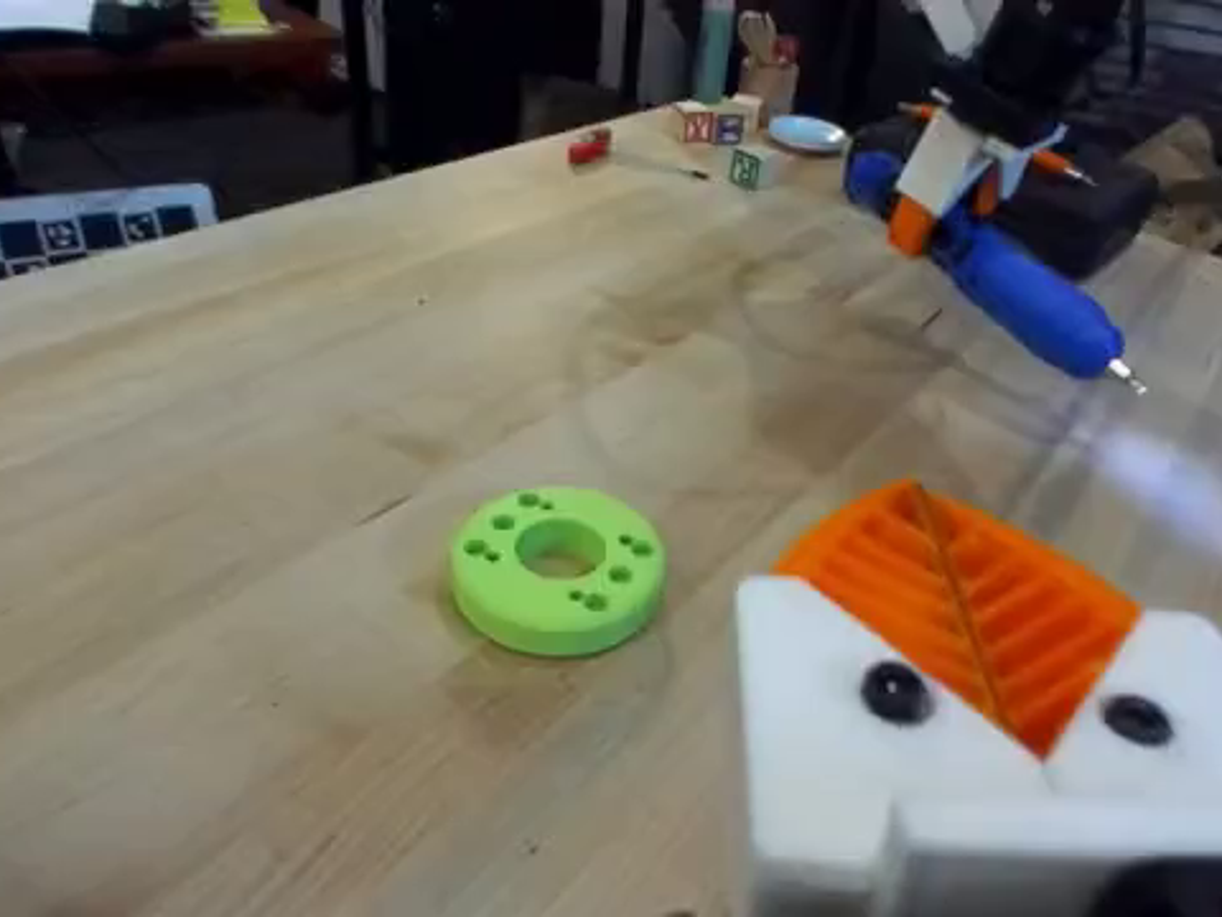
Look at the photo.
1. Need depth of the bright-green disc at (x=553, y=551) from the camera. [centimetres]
40.7 centimetres.
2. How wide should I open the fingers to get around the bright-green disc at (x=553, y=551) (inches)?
3.3 inches.
